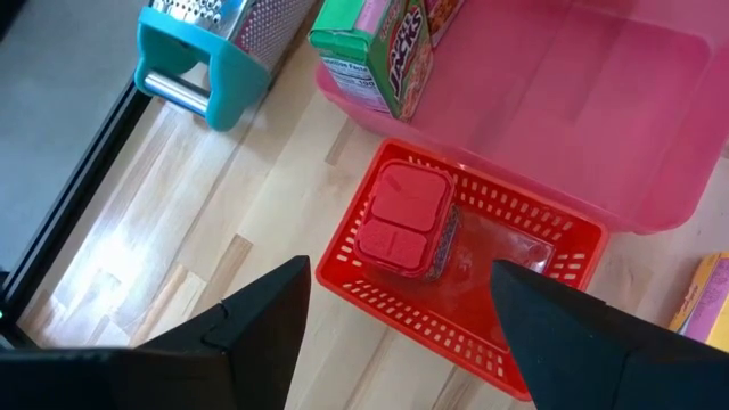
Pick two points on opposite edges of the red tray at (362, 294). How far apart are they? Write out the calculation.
True span ≈ 11.2 cm
Edges: (418, 343), (500, 180)
Span in the image = √((500 - 418)² + (343 - 180)²) = 182 px
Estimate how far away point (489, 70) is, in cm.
31.2
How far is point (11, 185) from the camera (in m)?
1.452
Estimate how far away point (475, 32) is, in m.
0.322
